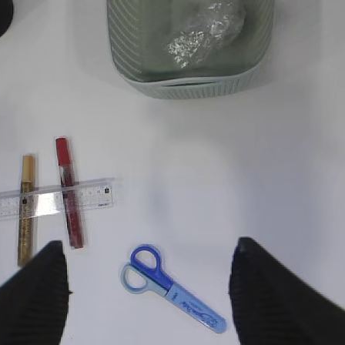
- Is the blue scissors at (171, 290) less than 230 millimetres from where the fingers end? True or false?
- False
